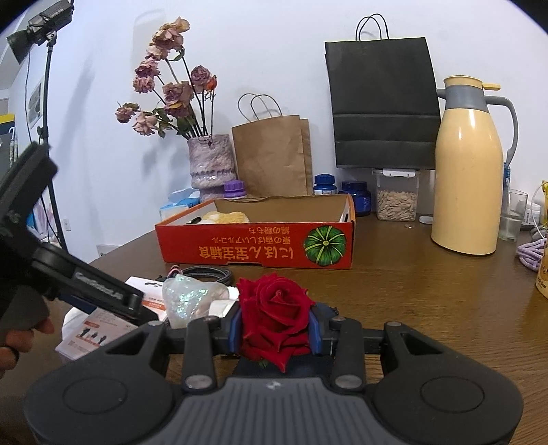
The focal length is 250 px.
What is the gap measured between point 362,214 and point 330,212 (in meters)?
0.12

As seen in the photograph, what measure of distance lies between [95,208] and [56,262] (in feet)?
4.16

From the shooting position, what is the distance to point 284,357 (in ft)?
0.38

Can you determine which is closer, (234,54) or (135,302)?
(135,302)

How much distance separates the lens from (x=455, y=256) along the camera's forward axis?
1.161ft

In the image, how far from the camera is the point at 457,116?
0.30m

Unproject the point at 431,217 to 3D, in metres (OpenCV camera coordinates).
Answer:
(0.388, -0.072, 0.541)

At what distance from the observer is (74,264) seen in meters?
0.14

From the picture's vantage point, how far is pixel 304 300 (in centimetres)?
12.9

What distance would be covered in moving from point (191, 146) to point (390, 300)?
0.63 metres

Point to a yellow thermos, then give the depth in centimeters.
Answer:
(470, 171), 31.2 centimeters

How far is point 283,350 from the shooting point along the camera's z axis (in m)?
0.12

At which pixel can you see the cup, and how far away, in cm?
[186, 295], 22.1 cm

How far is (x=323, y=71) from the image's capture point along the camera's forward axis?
0.57 meters

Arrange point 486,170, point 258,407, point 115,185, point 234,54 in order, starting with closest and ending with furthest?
point 258,407 → point 486,170 → point 234,54 → point 115,185

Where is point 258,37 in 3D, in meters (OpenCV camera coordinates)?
(-0.049, -0.637, 0.577)

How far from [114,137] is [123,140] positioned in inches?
2.67

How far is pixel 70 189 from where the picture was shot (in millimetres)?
1139

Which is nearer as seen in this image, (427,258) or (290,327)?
(290,327)
